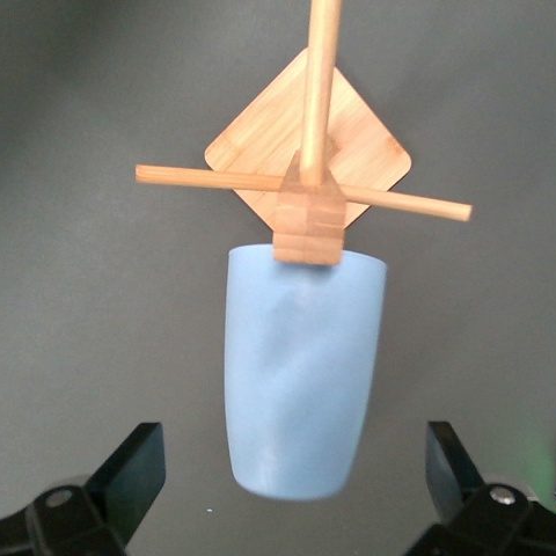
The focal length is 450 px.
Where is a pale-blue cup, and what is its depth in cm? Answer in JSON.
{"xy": [301, 321], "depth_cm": 18.2}
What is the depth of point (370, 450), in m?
0.600
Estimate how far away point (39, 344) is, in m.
0.549
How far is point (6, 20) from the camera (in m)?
0.444
